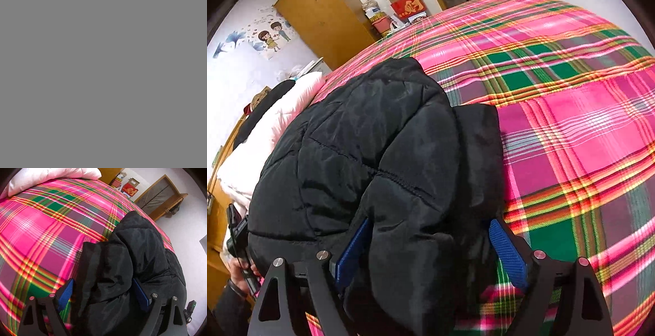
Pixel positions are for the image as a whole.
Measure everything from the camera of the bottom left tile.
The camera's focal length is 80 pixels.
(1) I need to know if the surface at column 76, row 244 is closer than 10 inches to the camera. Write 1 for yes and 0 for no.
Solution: 1
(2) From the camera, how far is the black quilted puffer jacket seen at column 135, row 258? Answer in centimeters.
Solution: 11.3 centimeters
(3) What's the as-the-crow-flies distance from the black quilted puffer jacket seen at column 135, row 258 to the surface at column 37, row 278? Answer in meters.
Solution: 0.150 meters
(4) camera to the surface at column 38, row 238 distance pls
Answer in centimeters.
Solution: 10.5 centimeters
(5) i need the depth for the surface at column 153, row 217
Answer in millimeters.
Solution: 1872 millimeters
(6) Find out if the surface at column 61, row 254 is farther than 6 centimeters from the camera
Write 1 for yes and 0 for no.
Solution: 1
